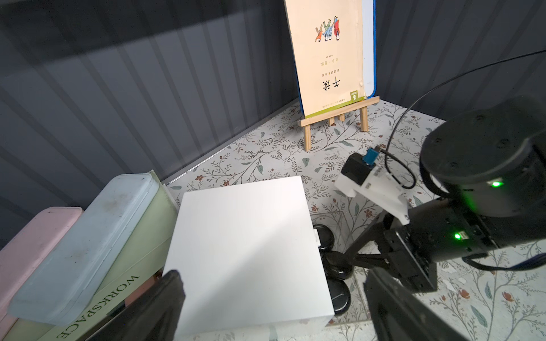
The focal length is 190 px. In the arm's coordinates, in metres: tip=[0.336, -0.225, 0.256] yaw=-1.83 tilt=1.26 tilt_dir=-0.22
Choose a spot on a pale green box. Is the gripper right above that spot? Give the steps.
Pale green box: pixel (133, 244)
Going straight down, the gripper lands at: (287, 319)
Error right in the picture ≈ -0.223 m
Error up in the picture ≈ 0.095 m
Picture right, in the arm's axes = (cos(yaw), sin(yaw)) = (cos(-1.83), sin(-1.83)) = (-0.256, -0.967)
Picture up, in the arm's axes = (-sin(yaw), cos(yaw)) = (0.967, -0.256)
Move = error right × picture right + error up × picture up = -0.223 × (-0.256, -0.967) + 0.095 × (0.967, -0.256) = (0.149, 0.191) m
Target = tip + move = (0.336, -0.225) + (0.149, 0.191) = (0.485, -0.034) m
Distance to move = √(0.149² + 0.191²) = 0.242 m
Lined up (within 0.02 m)? 0.242 ≥ 0.02, so no
